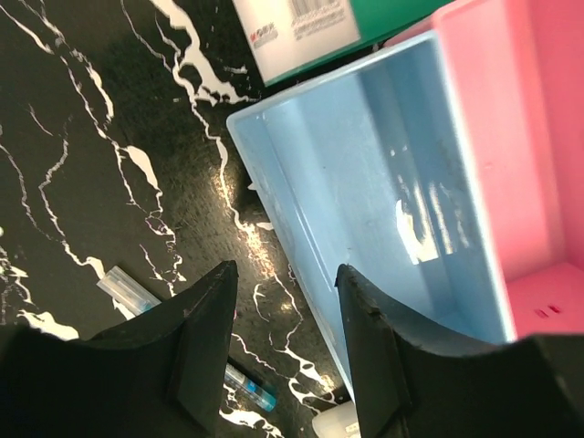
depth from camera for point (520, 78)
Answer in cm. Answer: about 18.2 cm
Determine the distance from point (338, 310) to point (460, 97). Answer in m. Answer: about 0.141 m
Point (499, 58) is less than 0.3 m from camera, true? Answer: yes
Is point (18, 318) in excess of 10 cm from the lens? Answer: yes
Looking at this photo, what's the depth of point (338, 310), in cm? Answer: about 22.5 cm
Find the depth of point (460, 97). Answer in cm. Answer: about 18.4 cm
